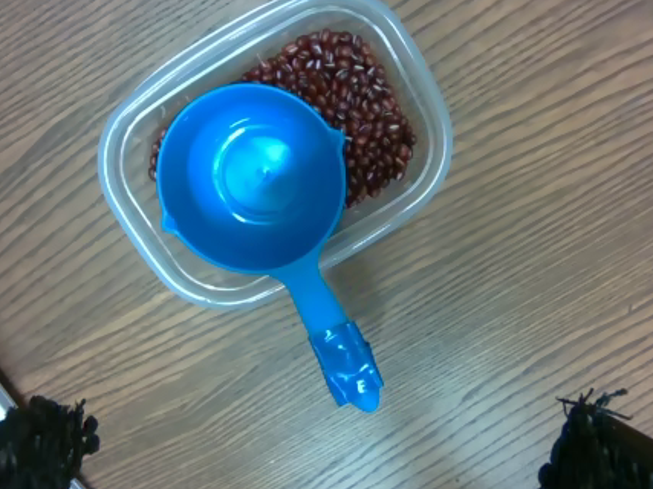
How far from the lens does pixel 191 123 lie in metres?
0.236

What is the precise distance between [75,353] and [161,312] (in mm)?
64

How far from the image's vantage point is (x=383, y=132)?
0.258m

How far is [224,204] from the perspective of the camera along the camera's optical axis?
27.0 centimetres

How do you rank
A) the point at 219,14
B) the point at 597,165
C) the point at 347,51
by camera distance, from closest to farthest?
the point at 347,51 → the point at 219,14 → the point at 597,165

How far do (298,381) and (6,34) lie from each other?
275 mm

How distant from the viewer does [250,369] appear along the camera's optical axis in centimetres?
33.0

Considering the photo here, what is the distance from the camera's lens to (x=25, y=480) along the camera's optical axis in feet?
0.254

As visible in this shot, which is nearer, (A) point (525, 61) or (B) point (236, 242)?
(B) point (236, 242)

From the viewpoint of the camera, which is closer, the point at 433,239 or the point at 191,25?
the point at 191,25

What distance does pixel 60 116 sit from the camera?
0.292m

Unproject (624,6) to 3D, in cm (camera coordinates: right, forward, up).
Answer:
(17.8, 29.5, 14.2)

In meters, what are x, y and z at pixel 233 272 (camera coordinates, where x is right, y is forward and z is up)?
(-0.048, 0.253, -0.014)

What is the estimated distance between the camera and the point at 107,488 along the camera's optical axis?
1.121ft

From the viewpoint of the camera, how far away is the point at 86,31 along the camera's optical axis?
0.929ft

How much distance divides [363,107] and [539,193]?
13.6 centimetres

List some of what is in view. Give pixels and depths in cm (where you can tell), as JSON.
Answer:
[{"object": "scoop", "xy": [254, 181], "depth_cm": 27.0}, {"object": "clear tub", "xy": [129, 127]}]

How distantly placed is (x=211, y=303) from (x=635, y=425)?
1.036ft
